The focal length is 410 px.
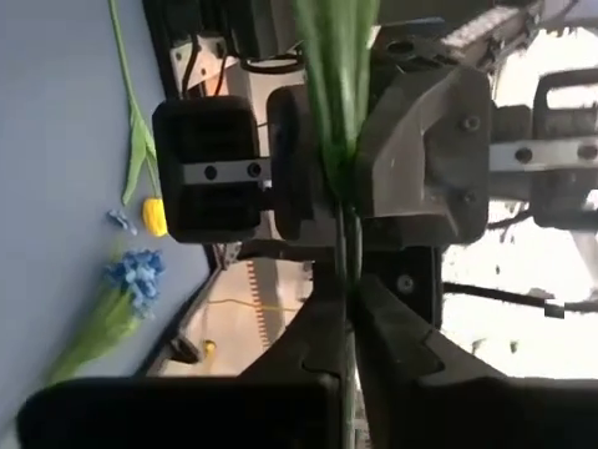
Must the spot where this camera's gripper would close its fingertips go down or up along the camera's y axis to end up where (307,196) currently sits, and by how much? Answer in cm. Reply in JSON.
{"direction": "up", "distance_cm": 3.0}

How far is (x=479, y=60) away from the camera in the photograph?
1.555 ft

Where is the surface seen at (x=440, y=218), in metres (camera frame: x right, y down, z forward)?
(0.049, -0.002, 0.138)

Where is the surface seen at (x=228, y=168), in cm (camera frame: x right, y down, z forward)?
(-3.0, -2.4, 17.4)

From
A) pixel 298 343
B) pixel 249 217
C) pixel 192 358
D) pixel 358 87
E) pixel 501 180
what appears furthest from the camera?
pixel 192 358

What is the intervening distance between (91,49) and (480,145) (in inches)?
15.54

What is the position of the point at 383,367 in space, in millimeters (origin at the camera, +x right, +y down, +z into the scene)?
(15, 25, 70)

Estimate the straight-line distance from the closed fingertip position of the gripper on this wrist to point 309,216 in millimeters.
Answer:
49

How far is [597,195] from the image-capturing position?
0.488ft

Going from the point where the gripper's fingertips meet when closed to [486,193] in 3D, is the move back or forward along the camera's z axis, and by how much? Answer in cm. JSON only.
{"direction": "forward", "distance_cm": 2.9}

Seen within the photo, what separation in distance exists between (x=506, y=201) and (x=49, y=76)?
1.223 feet

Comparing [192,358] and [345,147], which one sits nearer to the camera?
[345,147]

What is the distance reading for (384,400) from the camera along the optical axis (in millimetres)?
72

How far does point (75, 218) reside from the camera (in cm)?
39.2

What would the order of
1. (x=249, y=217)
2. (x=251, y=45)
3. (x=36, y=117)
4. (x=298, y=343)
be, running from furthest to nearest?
(x=251, y=45), (x=36, y=117), (x=249, y=217), (x=298, y=343)

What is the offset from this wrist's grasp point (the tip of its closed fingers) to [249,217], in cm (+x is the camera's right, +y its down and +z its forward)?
(-3.6, -2.3, 7.6)

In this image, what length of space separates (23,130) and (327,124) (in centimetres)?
33.7

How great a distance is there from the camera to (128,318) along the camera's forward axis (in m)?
0.427

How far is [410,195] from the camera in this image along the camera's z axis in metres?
0.108

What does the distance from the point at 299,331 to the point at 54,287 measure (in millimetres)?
379

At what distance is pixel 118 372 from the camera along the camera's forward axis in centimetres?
47.3

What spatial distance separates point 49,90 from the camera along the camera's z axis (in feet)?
1.154

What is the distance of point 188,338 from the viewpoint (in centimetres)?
58.2

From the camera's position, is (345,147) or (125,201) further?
(125,201)

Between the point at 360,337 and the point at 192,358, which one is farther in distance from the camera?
the point at 192,358

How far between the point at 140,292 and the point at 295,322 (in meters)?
0.393

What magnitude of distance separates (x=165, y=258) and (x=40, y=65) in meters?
0.273
